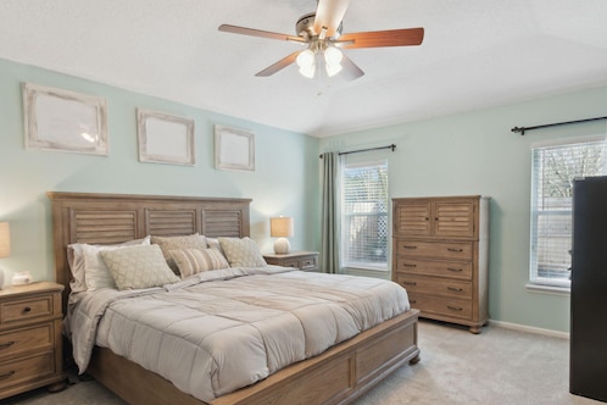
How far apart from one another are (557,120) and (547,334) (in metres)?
2.31

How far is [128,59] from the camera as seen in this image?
337cm

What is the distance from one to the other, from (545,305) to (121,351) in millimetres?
4107

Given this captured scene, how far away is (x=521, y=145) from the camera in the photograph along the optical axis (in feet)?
13.2

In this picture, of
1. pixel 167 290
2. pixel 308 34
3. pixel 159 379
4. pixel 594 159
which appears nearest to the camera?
pixel 159 379

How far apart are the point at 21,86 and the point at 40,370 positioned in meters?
2.33

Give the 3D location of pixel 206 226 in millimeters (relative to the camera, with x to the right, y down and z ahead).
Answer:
(-1163, 289, 4297)

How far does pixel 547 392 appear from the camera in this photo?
8.56 ft

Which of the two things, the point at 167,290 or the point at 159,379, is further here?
the point at 167,290

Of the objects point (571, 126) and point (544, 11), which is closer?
point (544, 11)

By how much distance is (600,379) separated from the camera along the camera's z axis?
8.09 feet

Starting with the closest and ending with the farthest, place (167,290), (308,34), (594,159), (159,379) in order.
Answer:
(159,379) < (308,34) < (167,290) < (594,159)

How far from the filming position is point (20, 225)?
3082 mm

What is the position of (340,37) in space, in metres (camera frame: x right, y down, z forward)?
(0.25, -1.11, 2.41)

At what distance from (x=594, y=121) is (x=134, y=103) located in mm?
4734

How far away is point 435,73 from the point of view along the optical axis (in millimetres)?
3992

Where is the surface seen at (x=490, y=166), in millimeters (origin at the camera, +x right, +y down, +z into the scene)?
(2241, -428, 4241)

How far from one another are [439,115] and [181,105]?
3.23 m

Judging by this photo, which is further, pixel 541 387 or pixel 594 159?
pixel 594 159

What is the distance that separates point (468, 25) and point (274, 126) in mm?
2879

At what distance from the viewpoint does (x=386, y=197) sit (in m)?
5.18

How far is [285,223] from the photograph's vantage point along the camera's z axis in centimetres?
485

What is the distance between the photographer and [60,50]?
3.10 meters
